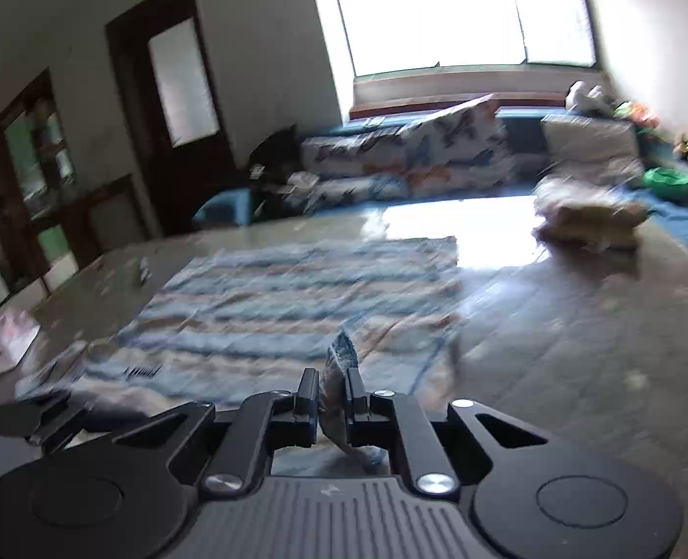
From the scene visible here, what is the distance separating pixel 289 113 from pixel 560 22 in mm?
2304

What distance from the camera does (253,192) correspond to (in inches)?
66.62

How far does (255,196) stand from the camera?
169.2 cm

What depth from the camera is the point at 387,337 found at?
321 millimetres

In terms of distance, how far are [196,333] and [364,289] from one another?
7.86 inches

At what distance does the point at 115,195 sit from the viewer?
2.395 meters

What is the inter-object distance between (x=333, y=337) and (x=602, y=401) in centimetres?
24.5

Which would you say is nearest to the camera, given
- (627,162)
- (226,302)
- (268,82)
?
(226,302)

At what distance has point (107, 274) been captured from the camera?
0.662 m

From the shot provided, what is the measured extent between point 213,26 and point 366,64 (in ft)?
3.965

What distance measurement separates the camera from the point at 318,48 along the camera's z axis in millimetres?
1843

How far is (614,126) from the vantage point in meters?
1.475

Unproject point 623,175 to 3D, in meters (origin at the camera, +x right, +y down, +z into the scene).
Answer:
(1.437, -0.541, 1.392)

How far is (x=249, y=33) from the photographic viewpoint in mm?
1830

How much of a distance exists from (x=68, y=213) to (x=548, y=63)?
3.873m

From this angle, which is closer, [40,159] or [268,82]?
[268,82]

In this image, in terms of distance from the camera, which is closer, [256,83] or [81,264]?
[256,83]

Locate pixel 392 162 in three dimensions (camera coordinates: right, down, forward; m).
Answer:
(0.259, -0.621, 1.841)

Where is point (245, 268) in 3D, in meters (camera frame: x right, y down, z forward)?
(-0.145, -0.017, 0.522)

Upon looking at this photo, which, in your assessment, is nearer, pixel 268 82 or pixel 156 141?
pixel 268 82

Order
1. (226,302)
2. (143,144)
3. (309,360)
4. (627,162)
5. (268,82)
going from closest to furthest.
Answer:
(309,360), (226,302), (627,162), (268,82), (143,144)

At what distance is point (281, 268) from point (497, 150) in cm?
164.4

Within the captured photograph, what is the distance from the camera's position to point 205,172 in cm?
248.0
